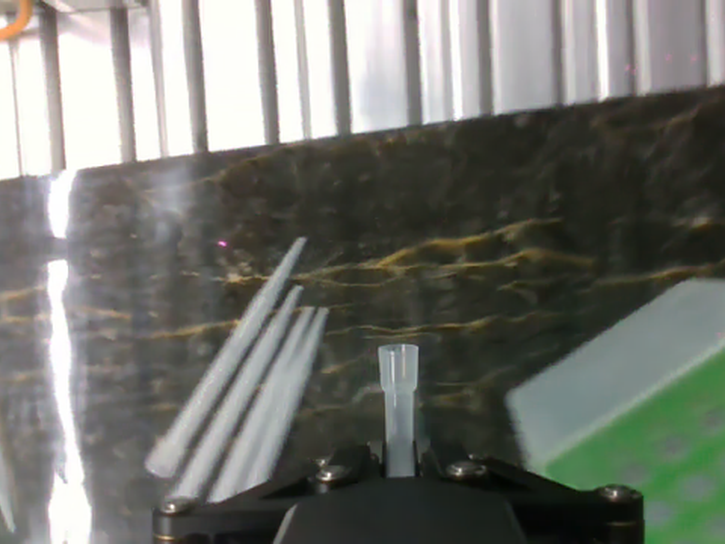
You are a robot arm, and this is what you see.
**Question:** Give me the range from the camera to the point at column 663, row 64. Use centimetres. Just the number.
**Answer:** 36

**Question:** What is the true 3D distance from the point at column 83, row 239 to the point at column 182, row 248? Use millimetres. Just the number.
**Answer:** 55

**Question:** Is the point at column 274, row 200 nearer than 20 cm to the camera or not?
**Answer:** No.

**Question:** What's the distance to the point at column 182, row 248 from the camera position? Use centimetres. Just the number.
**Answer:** 39

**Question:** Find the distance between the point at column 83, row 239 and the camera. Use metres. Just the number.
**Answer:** 0.39

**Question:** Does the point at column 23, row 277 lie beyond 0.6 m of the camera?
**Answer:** No.

